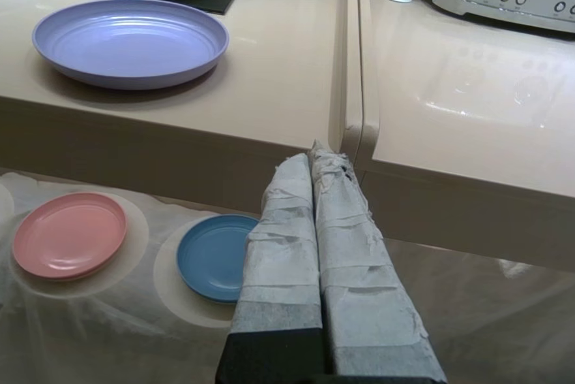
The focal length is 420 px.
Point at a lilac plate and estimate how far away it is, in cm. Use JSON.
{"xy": [130, 40], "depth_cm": 49.1}
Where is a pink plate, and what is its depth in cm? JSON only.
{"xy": [69, 234], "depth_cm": 79.0}
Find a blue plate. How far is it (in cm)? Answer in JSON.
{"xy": [213, 256], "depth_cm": 79.0}
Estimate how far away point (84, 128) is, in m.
0.392
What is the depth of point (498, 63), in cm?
57.5
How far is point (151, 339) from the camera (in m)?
0.714
